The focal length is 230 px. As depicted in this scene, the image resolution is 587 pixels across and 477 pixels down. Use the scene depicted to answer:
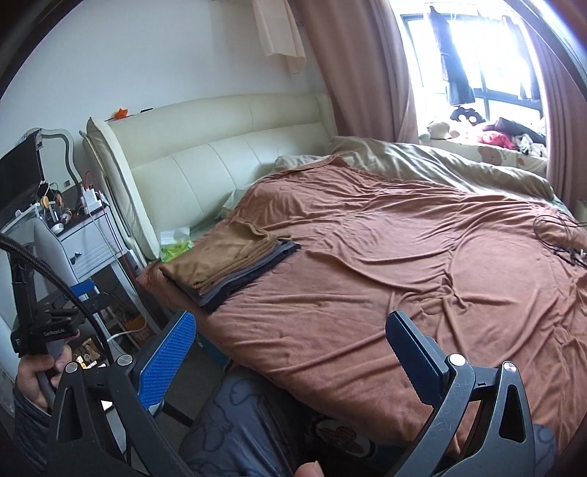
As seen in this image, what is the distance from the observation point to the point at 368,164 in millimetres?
1208

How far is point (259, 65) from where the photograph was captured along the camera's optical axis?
128.3 cm

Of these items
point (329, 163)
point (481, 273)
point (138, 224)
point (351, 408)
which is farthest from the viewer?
point (329, 163)

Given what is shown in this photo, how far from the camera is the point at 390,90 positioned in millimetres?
1350

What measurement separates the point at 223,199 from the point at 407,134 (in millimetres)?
1354

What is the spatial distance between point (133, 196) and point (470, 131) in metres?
2.292

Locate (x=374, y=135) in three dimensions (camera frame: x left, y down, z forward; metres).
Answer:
(-0.651, -0.914, 1.635)

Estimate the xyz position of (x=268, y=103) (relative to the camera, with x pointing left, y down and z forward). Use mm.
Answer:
(174, -972, 1327)

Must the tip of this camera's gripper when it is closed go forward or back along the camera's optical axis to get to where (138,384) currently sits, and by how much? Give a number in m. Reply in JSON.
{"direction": "back", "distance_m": 0.072}

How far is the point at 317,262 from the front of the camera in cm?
64.2

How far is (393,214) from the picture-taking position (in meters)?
0.834

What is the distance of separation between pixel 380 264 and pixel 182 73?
143.3 cm

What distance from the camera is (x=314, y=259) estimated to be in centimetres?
65.8

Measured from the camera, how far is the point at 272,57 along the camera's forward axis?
133.7 cm

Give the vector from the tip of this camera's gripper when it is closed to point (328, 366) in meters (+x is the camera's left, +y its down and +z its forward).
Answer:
(-0.056, 0.163, 0.218)

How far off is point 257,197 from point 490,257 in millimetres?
928

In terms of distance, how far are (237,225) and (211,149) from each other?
0.564 meters

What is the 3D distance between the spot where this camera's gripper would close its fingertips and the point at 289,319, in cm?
35.5

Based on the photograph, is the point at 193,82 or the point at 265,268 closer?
the point at 265,268

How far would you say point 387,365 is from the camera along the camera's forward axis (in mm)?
322

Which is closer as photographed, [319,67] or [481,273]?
[481,273]

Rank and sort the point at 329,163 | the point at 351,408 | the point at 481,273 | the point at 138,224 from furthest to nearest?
the point at 329,163 > the point at 138,224 > the point at 481,273 > the point at 351,408

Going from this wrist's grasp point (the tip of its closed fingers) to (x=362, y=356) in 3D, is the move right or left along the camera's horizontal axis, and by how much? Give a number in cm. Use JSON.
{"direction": "right", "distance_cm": 11.6}

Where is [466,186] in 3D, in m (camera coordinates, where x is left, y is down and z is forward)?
(-0.895, -0.316, 0.921)

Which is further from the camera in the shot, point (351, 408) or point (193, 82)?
point (193, 82)

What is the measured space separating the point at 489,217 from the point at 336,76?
1620 mm

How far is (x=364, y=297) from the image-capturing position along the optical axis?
1.602ft
